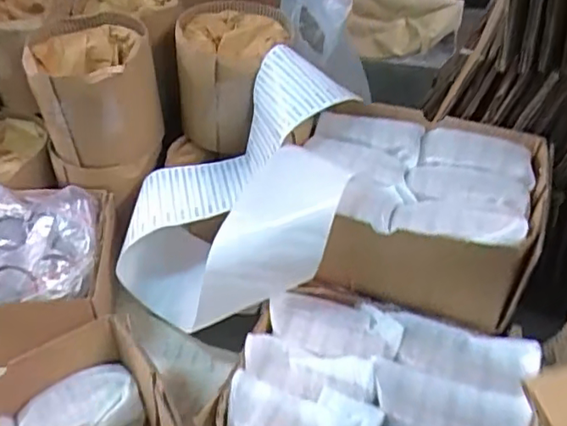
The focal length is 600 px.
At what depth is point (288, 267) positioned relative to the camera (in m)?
0.458

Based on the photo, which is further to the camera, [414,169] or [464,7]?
[464,7]

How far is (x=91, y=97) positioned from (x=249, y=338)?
0.867ft

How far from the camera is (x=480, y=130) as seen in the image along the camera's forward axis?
54.1 cm

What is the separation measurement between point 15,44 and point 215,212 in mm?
299

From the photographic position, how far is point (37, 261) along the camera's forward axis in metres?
0.502

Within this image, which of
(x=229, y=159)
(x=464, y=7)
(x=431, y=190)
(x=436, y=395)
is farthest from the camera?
(x=464, y=7)

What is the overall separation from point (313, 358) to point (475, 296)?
13.6 cm

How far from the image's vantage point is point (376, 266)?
474 mm

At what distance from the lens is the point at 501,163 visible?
508 millimetres

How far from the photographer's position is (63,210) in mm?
527

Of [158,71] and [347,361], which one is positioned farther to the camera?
[158,71]

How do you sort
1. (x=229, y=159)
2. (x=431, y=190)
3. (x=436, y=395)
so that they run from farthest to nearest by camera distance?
(x=229, y=159)
(x=431, y=190)
(x=436, y=395)

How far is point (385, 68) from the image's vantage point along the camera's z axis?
90.4 cm

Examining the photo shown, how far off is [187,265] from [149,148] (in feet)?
0.420

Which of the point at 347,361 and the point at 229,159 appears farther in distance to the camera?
the point at 229,159

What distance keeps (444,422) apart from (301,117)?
0.848ft

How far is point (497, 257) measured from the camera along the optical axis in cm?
43.7

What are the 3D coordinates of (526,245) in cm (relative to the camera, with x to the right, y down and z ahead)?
(16.9, 2.3, 42.9)

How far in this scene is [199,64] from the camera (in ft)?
1.789

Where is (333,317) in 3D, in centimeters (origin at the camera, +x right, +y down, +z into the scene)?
(4.0, 8.4, 48.5)

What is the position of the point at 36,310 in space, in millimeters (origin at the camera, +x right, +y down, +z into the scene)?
(-208, 82, 495)

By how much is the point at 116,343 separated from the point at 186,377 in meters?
0.087
